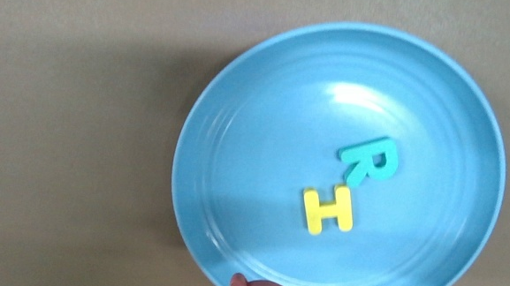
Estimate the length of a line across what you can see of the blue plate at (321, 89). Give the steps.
Physical size ≈ 19.2 cm
Opposite edges: (188, 118), (493, 224)
Apparent size = √((493 - 188)² + (224 - 118)²) = 323 px
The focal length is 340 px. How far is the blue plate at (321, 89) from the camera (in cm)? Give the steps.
Depth = focal length · physical size / apparent size = 340 · 19.2 / 323 = 20.2 cm
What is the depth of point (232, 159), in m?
0.213
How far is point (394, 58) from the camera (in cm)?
18.6
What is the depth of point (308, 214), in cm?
22.4
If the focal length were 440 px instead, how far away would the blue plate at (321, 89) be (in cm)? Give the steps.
Depth = focal length · physical size / apparent size = 440 · 19.2 / 323 = 26.2 cm
